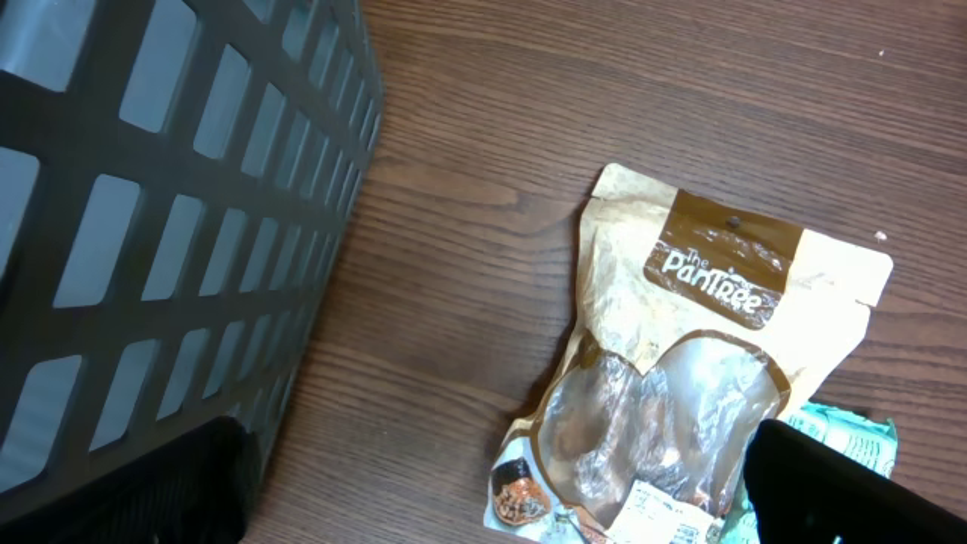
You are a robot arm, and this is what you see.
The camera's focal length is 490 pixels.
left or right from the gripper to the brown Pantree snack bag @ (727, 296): Right
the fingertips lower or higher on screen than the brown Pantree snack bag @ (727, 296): Lower
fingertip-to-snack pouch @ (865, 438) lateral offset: Right by 0.206 metres
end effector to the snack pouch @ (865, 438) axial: 0.126 metres
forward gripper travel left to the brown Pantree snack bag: 0.159 metres
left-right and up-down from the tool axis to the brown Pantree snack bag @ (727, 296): Right by 0.130 metres and down by 0.054 metres
